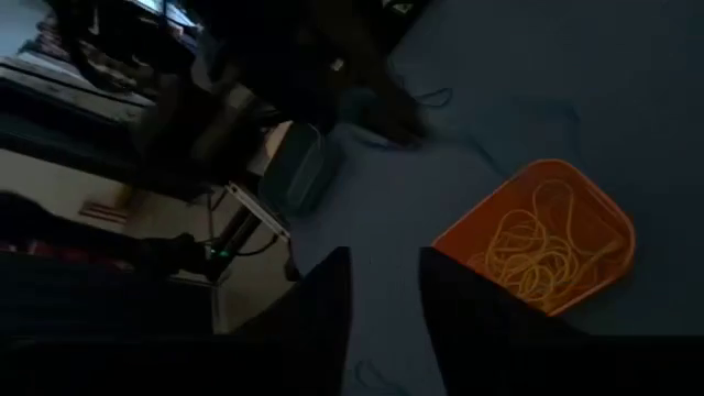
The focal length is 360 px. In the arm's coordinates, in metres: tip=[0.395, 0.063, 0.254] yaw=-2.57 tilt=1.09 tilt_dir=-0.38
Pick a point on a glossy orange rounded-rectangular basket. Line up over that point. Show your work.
Glossy orange rounded-rectangular basket: at (602, 227)
Going straight down, the gripper lands at: (627, 325)
Gap right in the picture ~ 0.006 m, after correcting for the viewing angle (in raw pixels, the point is left of the landing spot)
Gap up in the picture ~ 0.076 m
Picture right, in the arm's axes = (cos(yaw), sin(yaw)) = (cos(-2.57), sin(-2.57)) = (-0.841, -0.541)
Picture up, in the arm's axes = (-sin(yaw), cos(yaw)) = (0.541, -0.841)
Move = gap right * picture right + gap up * picture up = 0.006 * (-0.841, -0.541) + 0.076 * (0.541, -0.841) = (0.036, -0.067) m
New position = tip + move = (0.395, 0.063) + (0.036, -0.067) = (0.431, -0.004) m
Distance to move = sqrt(0.036**2 + (-0.067)**2) = 0.076 m
Lined up before moving (within 0.02 m)? 0.076 >= 0.02, so no
